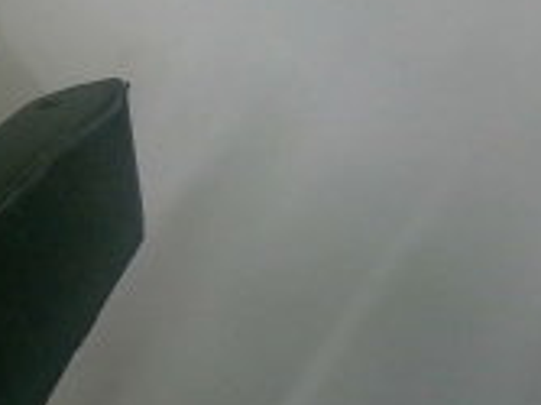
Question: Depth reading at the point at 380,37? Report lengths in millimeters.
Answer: ~158mm

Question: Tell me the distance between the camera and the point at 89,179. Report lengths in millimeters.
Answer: ~90mm

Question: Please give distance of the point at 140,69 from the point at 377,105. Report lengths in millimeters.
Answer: ~60mm

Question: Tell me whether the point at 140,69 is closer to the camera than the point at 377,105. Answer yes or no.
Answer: no

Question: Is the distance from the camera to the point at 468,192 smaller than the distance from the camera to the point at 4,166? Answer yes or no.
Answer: no

